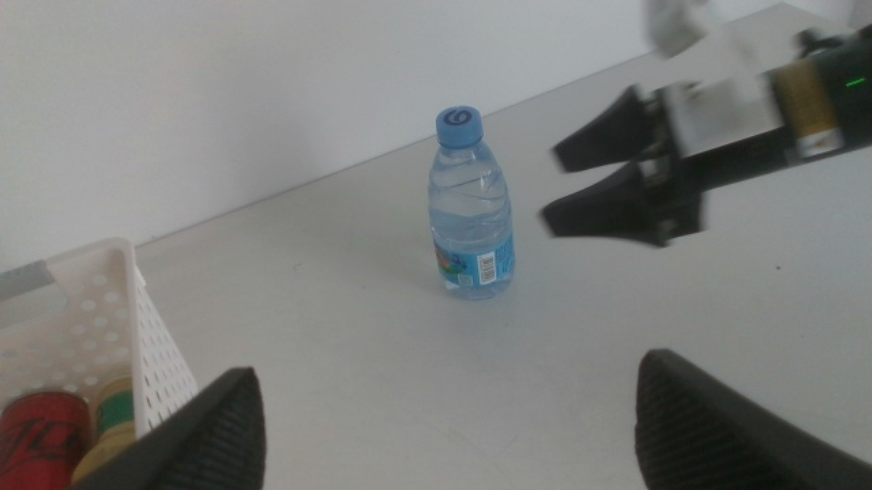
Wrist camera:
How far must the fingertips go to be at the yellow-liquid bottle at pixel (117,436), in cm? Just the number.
34.1
